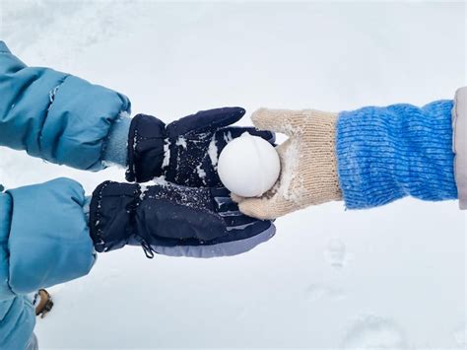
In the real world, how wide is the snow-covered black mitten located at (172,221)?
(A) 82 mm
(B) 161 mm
A
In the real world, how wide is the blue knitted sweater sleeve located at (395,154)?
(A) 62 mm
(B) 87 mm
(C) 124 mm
C
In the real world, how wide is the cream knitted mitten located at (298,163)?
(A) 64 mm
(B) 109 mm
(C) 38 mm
B
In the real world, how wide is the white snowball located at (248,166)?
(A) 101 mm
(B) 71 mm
B
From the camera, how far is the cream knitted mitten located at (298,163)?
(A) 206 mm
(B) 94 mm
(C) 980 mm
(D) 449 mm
C
